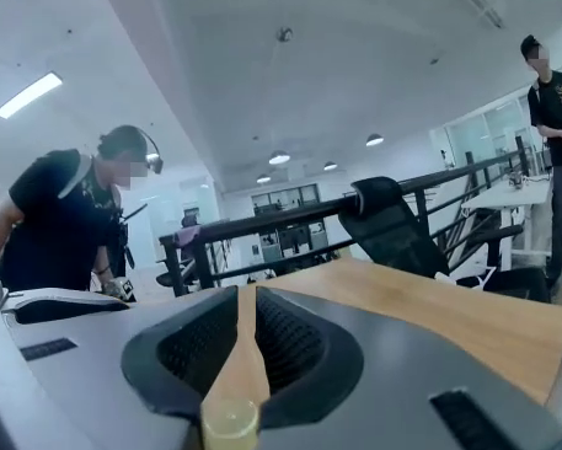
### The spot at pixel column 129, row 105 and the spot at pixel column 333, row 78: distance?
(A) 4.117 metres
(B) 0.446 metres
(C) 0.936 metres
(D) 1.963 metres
A

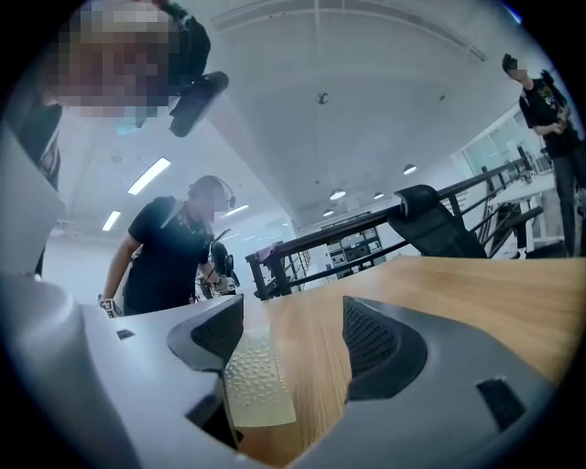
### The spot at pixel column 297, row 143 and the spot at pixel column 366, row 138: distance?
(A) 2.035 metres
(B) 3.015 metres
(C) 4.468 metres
A

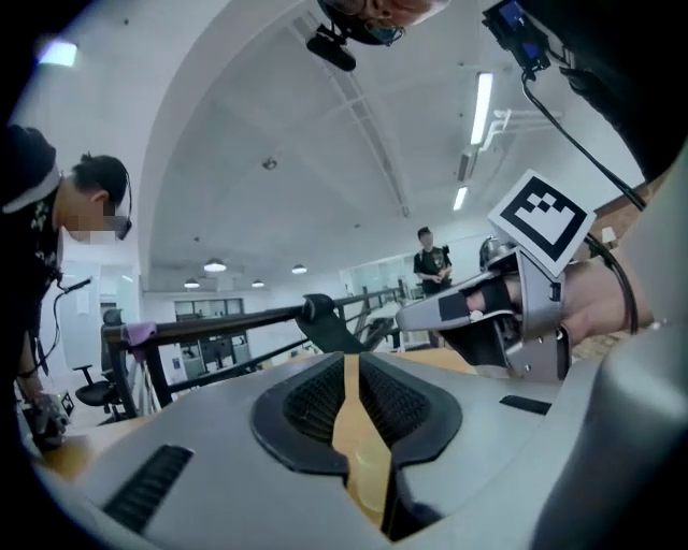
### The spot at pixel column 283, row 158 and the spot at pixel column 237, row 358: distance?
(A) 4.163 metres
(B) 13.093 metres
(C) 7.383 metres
C

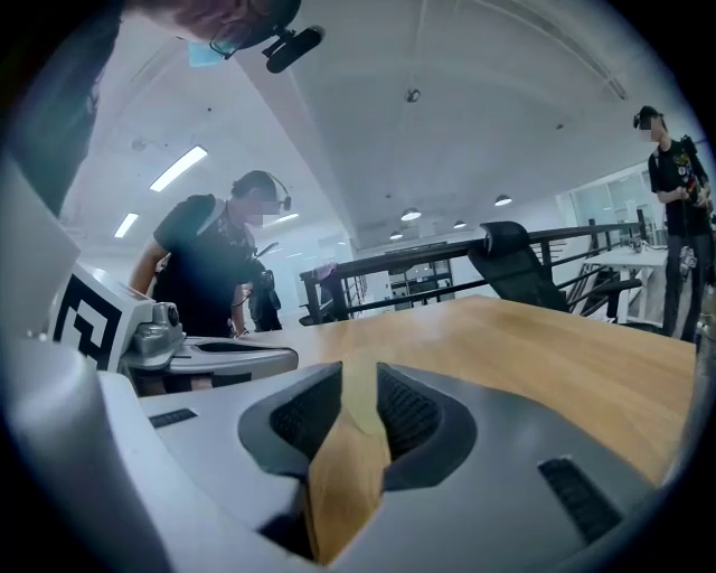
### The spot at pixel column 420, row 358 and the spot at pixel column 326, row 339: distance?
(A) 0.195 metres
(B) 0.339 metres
B

